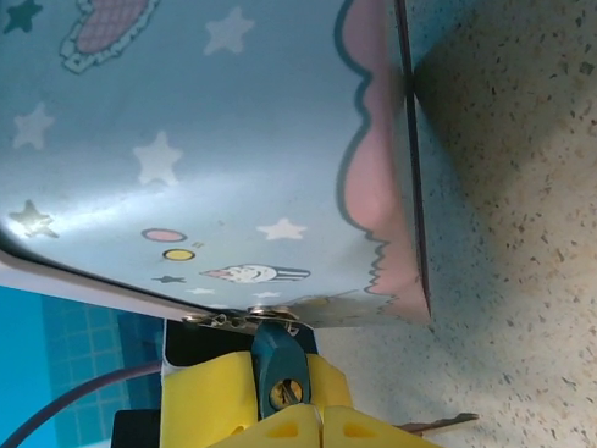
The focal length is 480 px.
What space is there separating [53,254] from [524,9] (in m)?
0.150

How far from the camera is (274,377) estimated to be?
0.118 metres

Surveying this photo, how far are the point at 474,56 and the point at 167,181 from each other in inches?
6.05

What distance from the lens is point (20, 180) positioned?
7.1 cm

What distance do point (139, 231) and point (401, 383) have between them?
11.78 inches

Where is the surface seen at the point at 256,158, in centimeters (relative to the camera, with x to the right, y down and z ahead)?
(-0.5, -0.9, 6.4)

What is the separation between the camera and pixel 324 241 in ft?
0.263

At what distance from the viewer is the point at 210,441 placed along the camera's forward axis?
0.116m

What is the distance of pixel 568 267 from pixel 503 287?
4.0 cm

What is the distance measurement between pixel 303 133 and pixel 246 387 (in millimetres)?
80

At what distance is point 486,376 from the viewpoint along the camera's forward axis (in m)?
0.208

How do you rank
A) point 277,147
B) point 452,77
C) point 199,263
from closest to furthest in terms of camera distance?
point 277,147 < point 199,263 < point 452,77

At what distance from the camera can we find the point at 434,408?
0.279m

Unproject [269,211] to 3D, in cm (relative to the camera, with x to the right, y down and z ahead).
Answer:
(-0.4, -0.2, 7.1)

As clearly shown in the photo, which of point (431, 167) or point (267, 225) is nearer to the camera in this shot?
point (267, 225)

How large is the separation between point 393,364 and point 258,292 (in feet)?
0.846

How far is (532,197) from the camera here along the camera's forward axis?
0.521 ft

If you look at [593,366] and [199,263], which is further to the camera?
[593,366]

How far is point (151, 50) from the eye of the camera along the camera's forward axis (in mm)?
66

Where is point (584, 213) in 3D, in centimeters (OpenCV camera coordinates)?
(8.4, -0.3, 13.6)

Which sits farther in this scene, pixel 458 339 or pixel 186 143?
pixel 458 339

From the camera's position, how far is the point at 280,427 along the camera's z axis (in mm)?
79

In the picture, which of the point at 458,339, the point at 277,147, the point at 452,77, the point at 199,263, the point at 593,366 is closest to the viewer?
the point at 277,147
